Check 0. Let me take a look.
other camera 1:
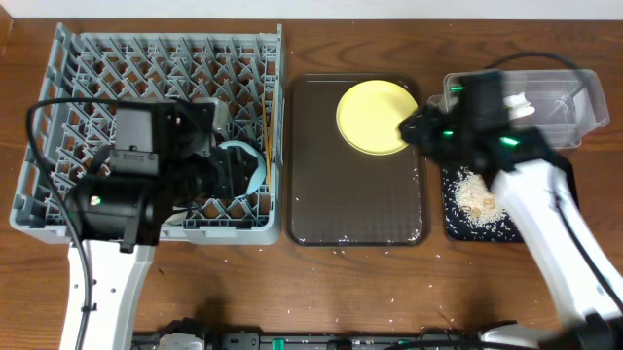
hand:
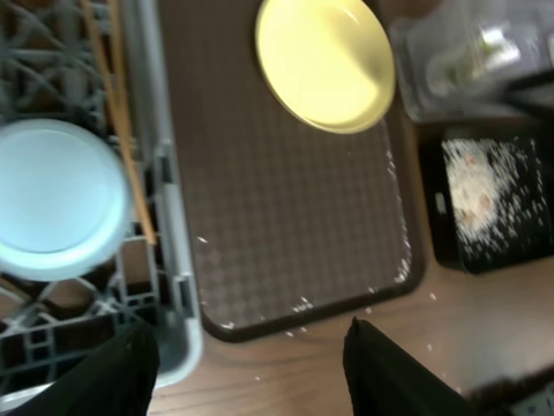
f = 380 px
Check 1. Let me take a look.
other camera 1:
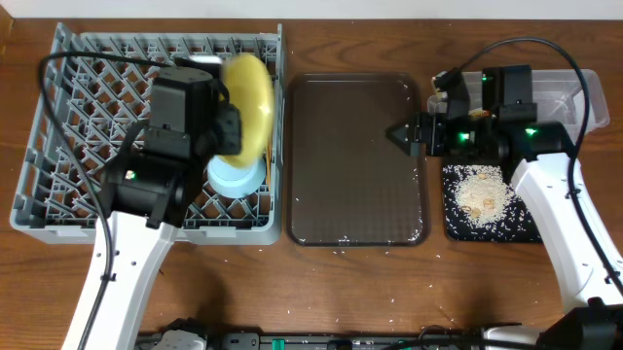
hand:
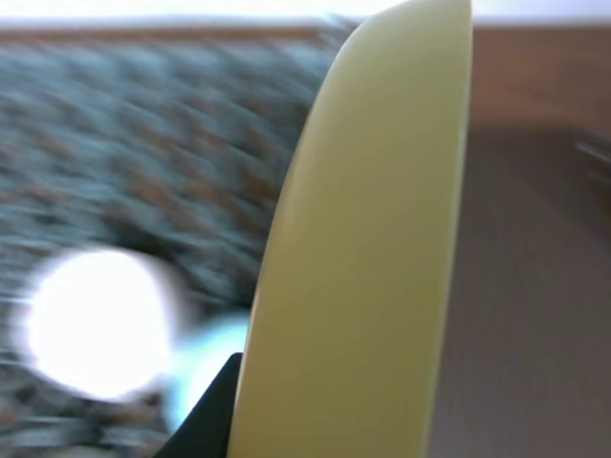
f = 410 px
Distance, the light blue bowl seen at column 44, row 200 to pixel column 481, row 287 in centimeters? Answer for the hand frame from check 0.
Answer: 53.4 centimeters
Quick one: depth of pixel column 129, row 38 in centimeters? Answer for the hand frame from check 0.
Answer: 31.0 centimeters
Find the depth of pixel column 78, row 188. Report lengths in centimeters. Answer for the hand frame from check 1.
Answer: 40.3 centimeters
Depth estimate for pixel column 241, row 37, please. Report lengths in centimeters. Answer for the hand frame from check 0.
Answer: 40.5 centimeters
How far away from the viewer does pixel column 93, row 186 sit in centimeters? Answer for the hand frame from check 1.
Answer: 40.5 centimeters
